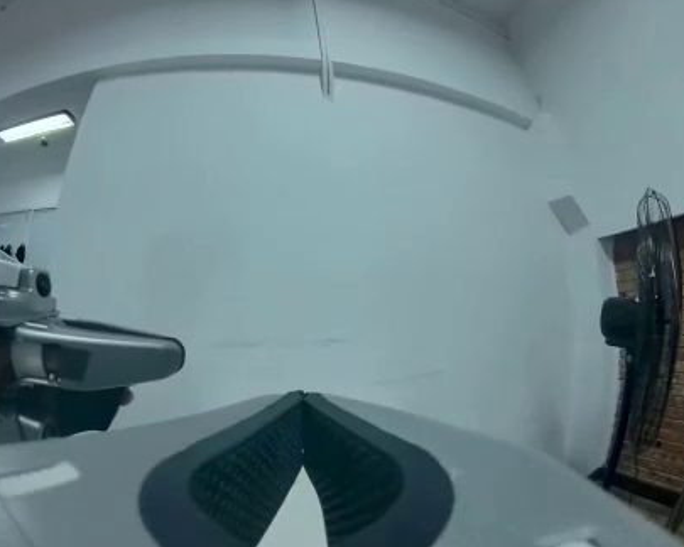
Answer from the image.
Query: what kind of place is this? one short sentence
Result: It's an indoor room with plain pale walls.
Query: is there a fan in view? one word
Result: Yes
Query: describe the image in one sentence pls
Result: A wide-angle view over a grey robot body with dark mesh panels faces a blank pale wall, with a grey mechanical part on the left and a black fan in front of brickwork on the right.
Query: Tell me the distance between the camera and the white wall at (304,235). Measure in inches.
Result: 30.7 inches from the camera.
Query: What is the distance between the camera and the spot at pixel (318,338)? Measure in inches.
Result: It's 29.7 inches away.
